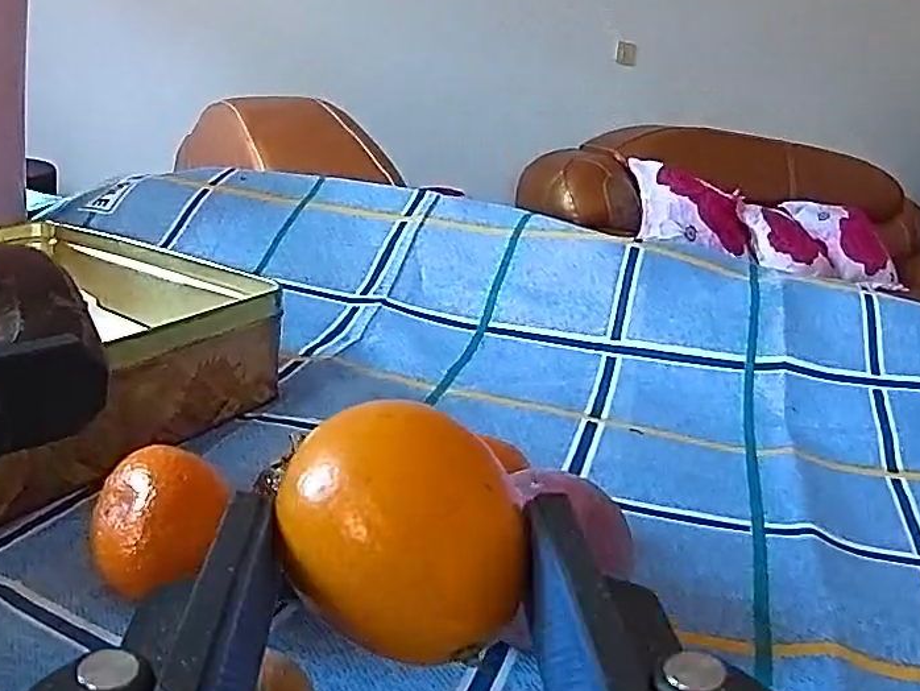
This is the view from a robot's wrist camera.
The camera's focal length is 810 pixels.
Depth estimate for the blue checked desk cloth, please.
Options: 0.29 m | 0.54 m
0.29 m
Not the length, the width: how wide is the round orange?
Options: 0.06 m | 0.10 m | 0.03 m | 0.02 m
0.03 m
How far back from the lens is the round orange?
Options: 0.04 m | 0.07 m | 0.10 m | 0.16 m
0.10 m
